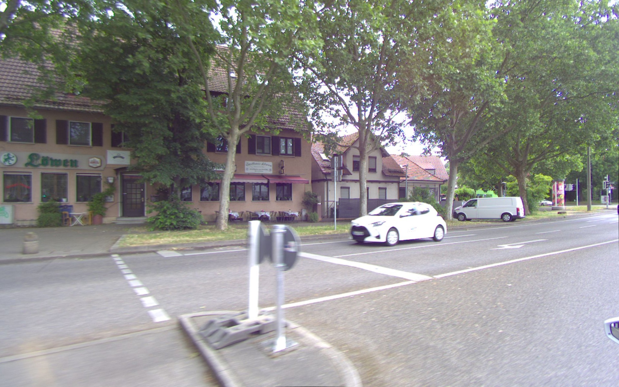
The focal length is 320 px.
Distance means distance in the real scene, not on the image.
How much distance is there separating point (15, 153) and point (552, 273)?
2407 cm

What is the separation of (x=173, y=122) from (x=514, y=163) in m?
32.1

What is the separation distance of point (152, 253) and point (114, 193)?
12.3m

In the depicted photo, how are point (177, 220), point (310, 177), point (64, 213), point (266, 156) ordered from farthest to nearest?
point (310, 177), point (266, 156), point (64, 213), point (177, 220)

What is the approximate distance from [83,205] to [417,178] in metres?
31.9

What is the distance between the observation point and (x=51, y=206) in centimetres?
1748

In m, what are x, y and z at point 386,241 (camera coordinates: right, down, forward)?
(2.71, 1.61, 11.61)

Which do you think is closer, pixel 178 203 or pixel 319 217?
pixel 178 203

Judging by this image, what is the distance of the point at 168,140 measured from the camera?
1681 centimetres

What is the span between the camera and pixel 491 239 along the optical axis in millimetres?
12132

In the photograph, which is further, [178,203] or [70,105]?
[70,105]

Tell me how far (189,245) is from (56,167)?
13.2 m

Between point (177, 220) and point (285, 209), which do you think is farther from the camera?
point (285, 209)

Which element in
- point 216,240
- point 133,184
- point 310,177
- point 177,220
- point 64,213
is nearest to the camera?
point 216,240

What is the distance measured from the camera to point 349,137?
89.5 feet

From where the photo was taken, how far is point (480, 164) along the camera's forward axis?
39.7 m

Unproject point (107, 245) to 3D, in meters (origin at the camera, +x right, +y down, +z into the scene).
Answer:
(-6.88, 1.61, 10.68)

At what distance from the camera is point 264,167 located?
23.0 meters

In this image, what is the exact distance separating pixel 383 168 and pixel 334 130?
35.7 feet

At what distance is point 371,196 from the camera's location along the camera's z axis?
27804 millimetres

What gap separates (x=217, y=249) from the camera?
10.2 meters

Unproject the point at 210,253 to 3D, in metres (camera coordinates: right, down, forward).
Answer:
(-3.00, 1.63, 9.39)

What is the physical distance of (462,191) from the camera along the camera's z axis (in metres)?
48.2
